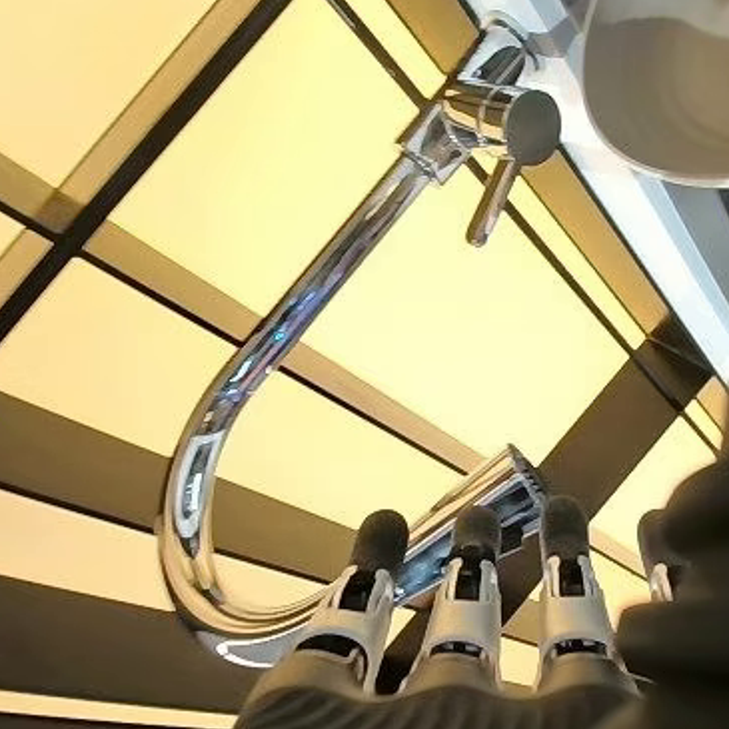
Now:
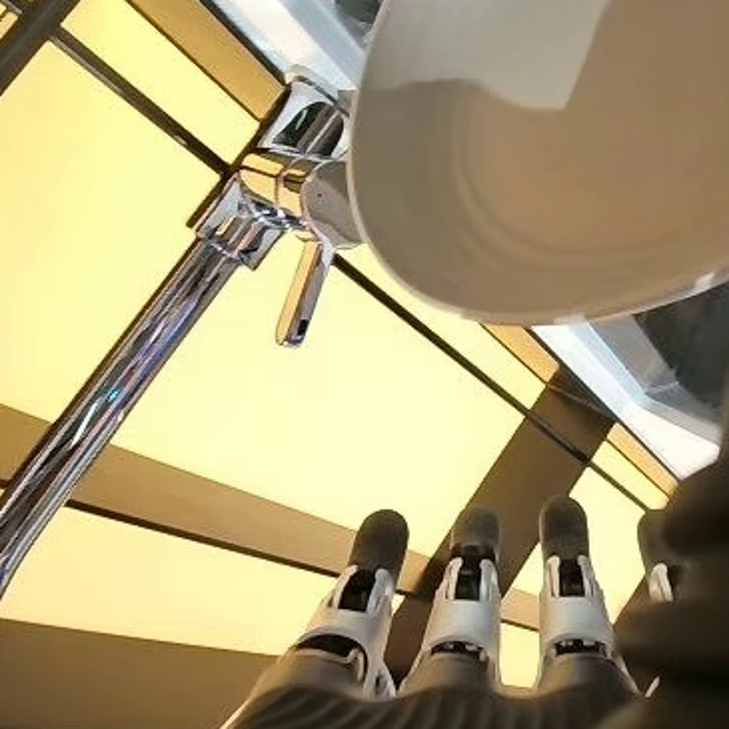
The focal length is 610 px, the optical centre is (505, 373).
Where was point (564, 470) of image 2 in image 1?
[657, 415]
